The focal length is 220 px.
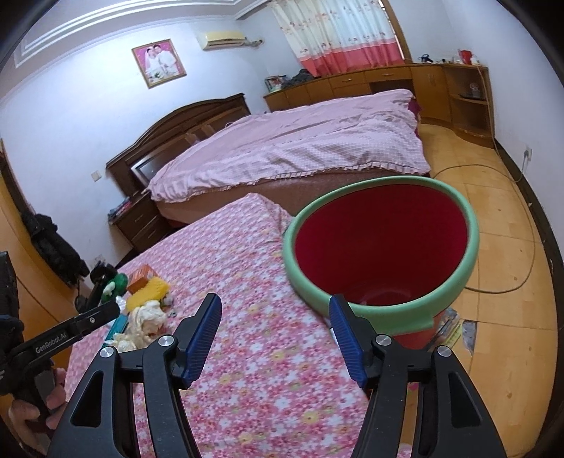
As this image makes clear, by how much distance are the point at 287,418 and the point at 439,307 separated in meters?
0.16

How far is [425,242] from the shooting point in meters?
0.31

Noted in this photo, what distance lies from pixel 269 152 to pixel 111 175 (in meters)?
1.72

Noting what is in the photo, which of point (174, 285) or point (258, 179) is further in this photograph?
point (258, 179)

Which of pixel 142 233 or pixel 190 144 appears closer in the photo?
pixel 142 233

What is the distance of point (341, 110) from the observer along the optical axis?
4.037 ft

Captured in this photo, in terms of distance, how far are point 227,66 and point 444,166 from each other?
3.00 metres

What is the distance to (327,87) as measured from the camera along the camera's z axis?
237.9cm

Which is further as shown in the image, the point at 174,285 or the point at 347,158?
the point at 347,158

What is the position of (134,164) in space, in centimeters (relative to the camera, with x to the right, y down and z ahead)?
(-141.1, -76.2, 172.9)

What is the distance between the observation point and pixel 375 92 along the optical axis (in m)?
2.09

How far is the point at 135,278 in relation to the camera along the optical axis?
1.060 ft

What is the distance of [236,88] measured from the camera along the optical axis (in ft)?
8.40

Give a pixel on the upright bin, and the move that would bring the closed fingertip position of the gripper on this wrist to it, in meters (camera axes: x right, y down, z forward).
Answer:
(382, 247), offset (0.196, -0.025, 0.245)

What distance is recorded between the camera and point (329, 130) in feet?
2.99

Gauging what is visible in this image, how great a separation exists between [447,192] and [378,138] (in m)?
0.48

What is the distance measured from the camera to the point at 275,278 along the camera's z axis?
0.858 feet

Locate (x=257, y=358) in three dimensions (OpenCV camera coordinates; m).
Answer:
(-0.019, 0.113, 0.190)
